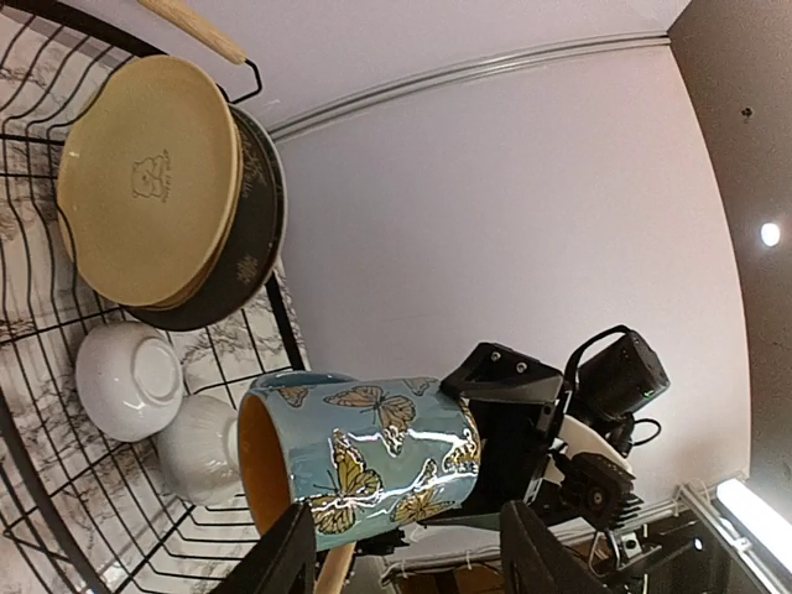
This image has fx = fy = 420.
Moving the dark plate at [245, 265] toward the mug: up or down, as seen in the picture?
Down
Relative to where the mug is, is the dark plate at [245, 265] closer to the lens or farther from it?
Farther
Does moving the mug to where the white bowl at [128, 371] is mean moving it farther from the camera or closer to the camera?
Farther
